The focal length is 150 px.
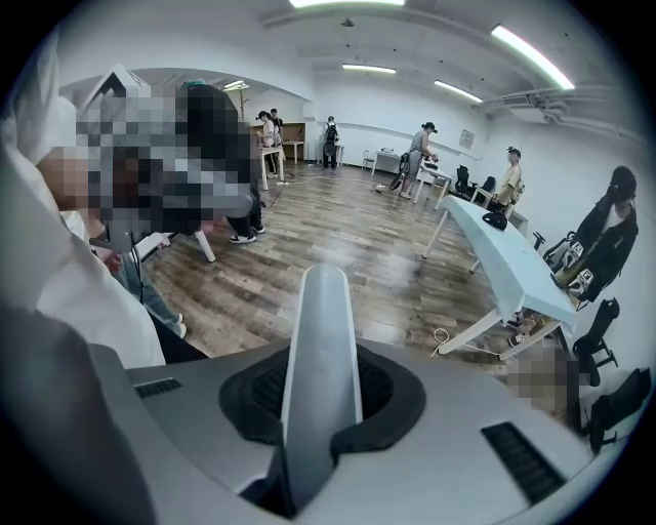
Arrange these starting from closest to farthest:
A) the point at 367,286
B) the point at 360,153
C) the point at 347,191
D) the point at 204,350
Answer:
the point at 204,350 → the point at 367,286 → the point at 347,191 → the point at 360,153

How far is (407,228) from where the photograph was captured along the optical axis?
2.11 m

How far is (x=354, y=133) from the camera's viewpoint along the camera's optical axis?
13.757ft

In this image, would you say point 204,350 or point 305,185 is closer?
point 204,350

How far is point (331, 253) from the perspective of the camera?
1583 millimetres

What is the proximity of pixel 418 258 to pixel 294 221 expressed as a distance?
1.60 meters

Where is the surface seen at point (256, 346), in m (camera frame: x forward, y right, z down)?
(0.891, -0.455, 0.559)

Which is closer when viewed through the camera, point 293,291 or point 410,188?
point 293,291

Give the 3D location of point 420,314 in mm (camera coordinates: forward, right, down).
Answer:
(1125, 777, 441)

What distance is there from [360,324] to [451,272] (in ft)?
4.33

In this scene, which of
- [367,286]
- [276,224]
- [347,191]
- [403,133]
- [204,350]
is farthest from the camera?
[403,133]

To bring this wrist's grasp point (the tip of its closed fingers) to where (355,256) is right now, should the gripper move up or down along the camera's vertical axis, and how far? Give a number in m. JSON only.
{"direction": "up", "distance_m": 0.093}

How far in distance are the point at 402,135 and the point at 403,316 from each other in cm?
536.9

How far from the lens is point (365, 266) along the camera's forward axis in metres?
1.48

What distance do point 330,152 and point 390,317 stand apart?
472.3 centimetres

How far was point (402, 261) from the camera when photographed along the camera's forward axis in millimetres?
1563

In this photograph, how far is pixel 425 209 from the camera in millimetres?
2750

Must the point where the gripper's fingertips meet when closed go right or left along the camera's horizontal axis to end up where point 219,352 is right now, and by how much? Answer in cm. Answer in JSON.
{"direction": "left", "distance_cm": 69.7}

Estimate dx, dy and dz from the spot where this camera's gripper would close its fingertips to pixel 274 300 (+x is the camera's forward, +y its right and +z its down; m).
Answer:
(1.043, -0.398, 0.260)

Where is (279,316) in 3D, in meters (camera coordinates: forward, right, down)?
(1.060, -0.340, 0.402)

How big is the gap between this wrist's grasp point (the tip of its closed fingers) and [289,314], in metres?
1.06

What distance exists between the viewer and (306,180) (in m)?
3.38

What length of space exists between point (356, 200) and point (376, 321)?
222.1 cm

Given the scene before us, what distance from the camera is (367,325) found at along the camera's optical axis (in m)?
1.05

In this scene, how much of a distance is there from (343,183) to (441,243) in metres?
2.50

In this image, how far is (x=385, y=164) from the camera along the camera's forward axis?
4.43 meters

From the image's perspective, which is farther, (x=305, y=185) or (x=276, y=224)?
(x=305, y=185)
